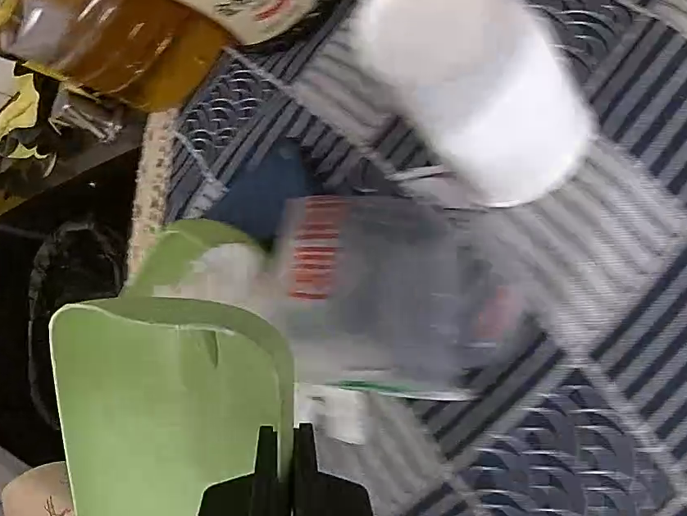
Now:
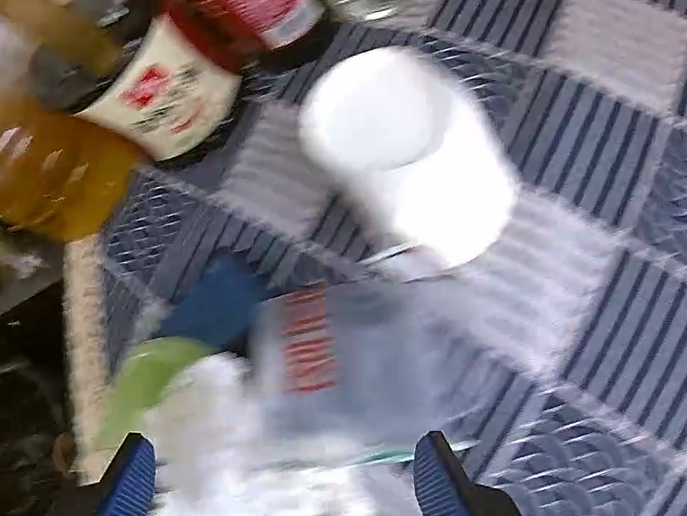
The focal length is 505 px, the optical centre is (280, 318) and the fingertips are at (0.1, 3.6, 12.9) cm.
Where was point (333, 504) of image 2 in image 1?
[324, 419]
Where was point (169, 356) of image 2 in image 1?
[195, 238]
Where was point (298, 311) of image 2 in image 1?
[315, 215]
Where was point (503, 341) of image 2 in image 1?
[541, 297]
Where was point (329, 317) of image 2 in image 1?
[343, 228]
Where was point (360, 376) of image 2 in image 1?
[360, 295]
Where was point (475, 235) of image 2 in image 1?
[531, 177]
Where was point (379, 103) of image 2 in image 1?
[433, 16]
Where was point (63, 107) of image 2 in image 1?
out of view
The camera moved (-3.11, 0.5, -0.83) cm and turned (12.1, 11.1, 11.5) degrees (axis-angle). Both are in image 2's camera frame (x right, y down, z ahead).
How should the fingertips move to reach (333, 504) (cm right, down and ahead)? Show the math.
Match in image 1: (324, 419)
Lens distortion: small
Corrected for the turn = (324, 419) rotated by (-12.1, -11.1, -11.5) degrees = (258, 534)
Shift in x = 258 - 333 = -75 px
Pixels from centre = 258 - 280 = -22 px
Depth = (focal length * move right - pixels from centre * move ahead) / shift = (505 * (-3.11) - (-22) * (-0.83)) / (-75) = (-1570.55 - 18.26) / (-75) = -1588.81 / (-75) = 21.2 cm
Right of the camera: about 2.4 cm
Down from the camera: about 8.2 cm
From the fingertips = (right, down, depth) - fingertips = (2.4, 8.2, 21.2) - (0.1, 3.6, 12.9) = (2.3, 4.6, 8.3) cm
Would the fingertips close on that exact spot? no
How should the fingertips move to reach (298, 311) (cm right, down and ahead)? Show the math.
Match in image 1: (315, 215)
Lens distortion: small
Corrected for the turn = (315, 215) rotated by (-12.1, -11.1, -11.5) degrees = (207, 327)
Shift in x = 207 - 298 = -91 px
Pixels from centre = 207 - 280 = -73 px
Depth = (focal length * move right - pixels from centre * move ahead) / shift = (505 * (-3.11) - (-73) * (-0.83)) / (-91) = (-1570.55 - 60.59) / (-91) = -1631.14 / (-91) = 17.9 cm
Right of the camera = (x - centre x) * depth / focal length = (298 - 280) * 17.9 / 505 = 0.6 cm
Down from the camera = (y - centre y) * depth / focal length = (311 - 318) * 17.9 / 505 = -0.2 cm
From the fingertips = (right, down, depth) - fingertips = (0.6, -0.2, 17.9) - (0.1, 3.6, 12.9) = (0.5, -3.8, 5.0) cm
Would the fingertips close on that exact spot? no
